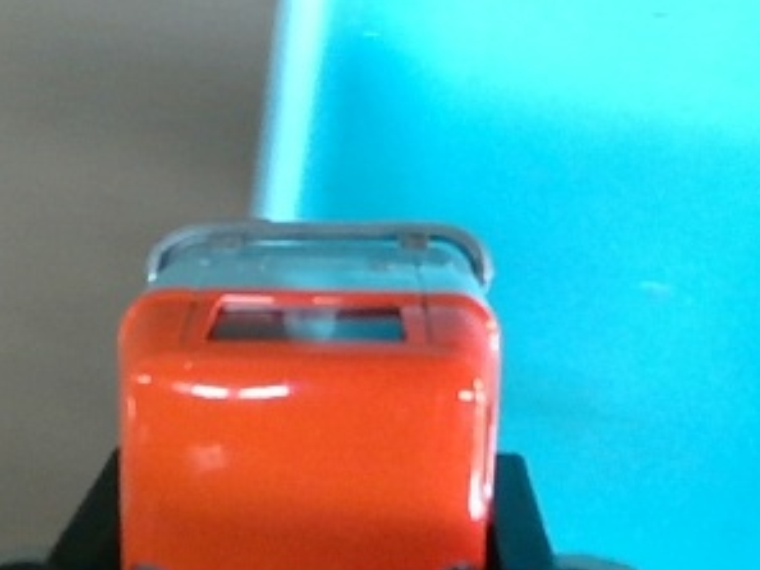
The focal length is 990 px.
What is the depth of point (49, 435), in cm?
32.0
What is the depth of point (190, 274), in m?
0.129
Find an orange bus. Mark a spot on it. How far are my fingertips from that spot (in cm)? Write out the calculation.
Where the fingertips would meet: pixel (324, 507), depth ≈ 16.4 cm
Orange bus: pixel (308, 371), depth ≈ 11.0 cm
Ahead = object depth − fingertip depth = 11.0 − 16.4 = -5.4 cm
Right of the fingertips ≈ 0.2 cm
Down from the fingertips ≈ -3.5 cm
Straight-line distance = √(ahead² + right² + down²) = √((-5.4)² + 0.2² + (-3.5)²) = 6.4 cm
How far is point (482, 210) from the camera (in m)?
0.311
